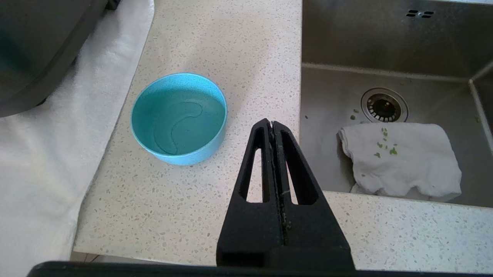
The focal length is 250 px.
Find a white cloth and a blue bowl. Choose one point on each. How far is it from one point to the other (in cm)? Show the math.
White cloth: at (46, 154), depth ≈ 32.1 cm
Blue bowl: at (179, 117), depth ≈ 34.2 cm
Difference in the image plane ≈ 17.5 cm
Depth difference = 34.2 - 32.1 = 2.1 cm
Total distance = √(difference in the image plane² + depth difference²) = √(17.5² + 2.1²) = 17.6 cm
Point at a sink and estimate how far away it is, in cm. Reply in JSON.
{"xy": [384, 46], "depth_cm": 60.7}
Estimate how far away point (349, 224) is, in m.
0.297
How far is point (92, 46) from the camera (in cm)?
38.9
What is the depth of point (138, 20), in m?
0.424
